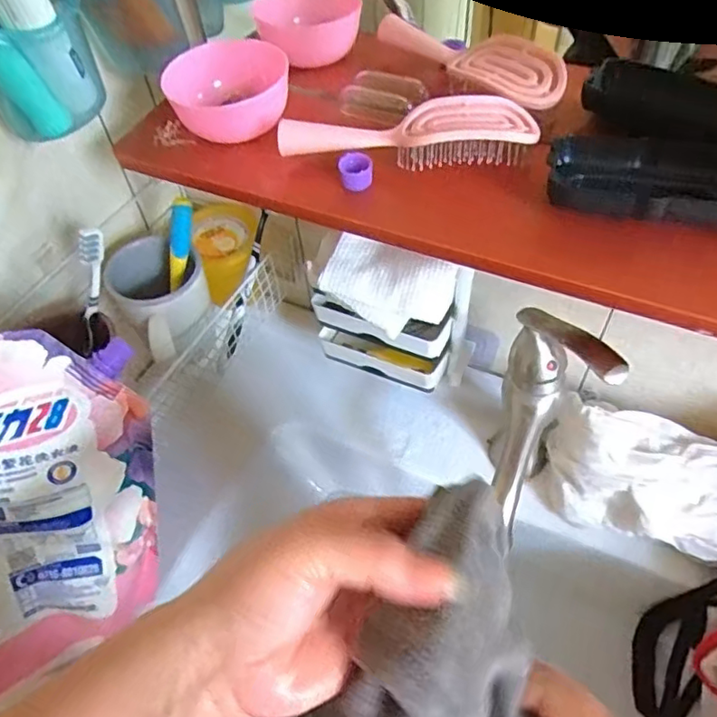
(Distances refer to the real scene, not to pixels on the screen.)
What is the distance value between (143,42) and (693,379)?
0.510 meters

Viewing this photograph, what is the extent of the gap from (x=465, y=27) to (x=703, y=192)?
998 millimetres

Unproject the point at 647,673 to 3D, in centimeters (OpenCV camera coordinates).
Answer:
(25.8, 28.1, 52.1)

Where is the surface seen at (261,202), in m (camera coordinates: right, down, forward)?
(-0.068, -0.108, 0.405)

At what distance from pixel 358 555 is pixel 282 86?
324 mm

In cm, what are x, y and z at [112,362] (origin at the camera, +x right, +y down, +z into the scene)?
(-15.7, 0.3, 37.4)

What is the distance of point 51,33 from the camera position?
0.363m

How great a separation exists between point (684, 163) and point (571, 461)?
26.4 centimetres

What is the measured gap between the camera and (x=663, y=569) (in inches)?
19.34

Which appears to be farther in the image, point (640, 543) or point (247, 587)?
point (640, 543)

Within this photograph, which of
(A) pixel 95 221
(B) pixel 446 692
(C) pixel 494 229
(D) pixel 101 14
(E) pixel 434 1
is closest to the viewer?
(B) pixel 446 692

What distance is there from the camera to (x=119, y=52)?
44.9cm

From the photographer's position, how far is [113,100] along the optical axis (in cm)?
48.2

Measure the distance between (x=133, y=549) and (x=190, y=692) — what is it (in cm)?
26.7

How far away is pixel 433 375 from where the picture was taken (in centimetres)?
53.0

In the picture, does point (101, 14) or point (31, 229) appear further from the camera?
point (31, 229)

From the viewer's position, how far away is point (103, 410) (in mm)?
383

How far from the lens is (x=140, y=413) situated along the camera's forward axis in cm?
40.5

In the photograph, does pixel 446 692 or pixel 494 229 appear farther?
pixel 494 229

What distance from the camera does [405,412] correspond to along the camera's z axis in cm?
60.2

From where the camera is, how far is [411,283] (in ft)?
1.418

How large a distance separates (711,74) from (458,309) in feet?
1.174

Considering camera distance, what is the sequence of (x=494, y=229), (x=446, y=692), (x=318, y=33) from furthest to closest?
1. (x=318, y=33)
2. (x=494, y=229)
3. (x=446, y=692)
